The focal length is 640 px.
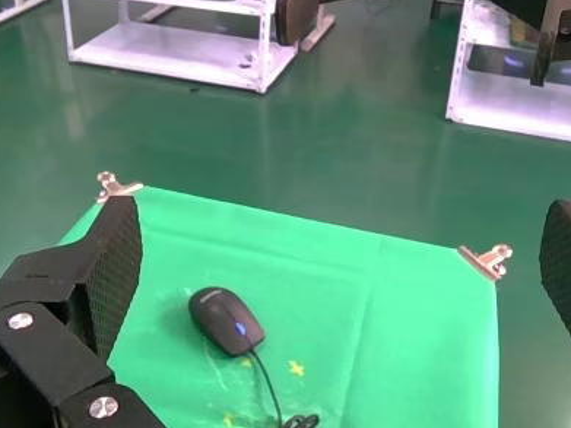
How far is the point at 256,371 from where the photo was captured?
742mm

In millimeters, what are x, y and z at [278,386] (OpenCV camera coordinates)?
(-8, 193, 726)

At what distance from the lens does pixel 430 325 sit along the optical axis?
0.809 metres

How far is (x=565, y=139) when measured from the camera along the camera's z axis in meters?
2.245

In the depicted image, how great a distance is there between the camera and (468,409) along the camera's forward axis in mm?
710

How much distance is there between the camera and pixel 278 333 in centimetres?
78.9

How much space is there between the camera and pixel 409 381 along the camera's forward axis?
0.736 meters

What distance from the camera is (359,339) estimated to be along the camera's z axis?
0.785m

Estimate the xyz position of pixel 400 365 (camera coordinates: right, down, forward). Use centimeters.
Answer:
(13.7, 17.9, 75.7)

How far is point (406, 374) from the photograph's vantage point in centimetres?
74.6

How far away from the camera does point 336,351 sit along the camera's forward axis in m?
0.770
